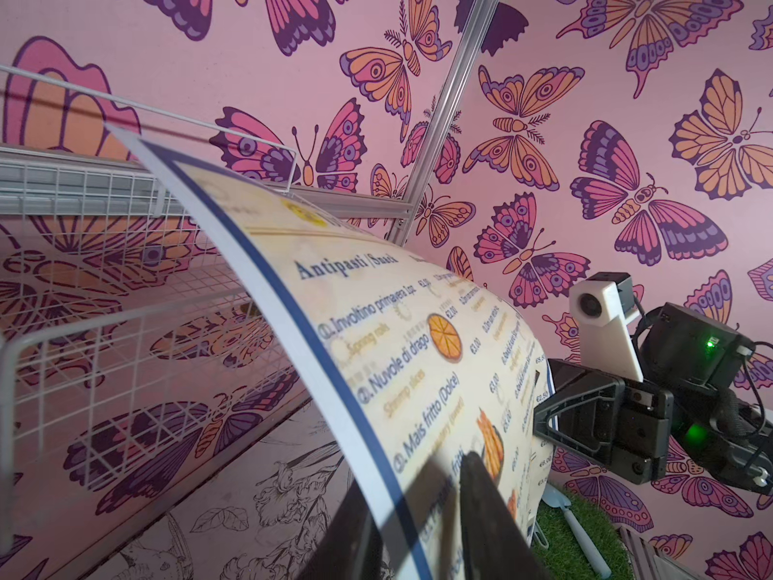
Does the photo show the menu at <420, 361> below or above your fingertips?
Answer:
Above
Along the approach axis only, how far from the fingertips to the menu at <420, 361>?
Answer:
Around 0.018 m
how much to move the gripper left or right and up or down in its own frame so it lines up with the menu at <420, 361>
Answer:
0.002 m to the left; 0.023 m up
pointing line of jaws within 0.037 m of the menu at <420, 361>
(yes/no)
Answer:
Yes
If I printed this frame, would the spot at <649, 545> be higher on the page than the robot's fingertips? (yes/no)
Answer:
No
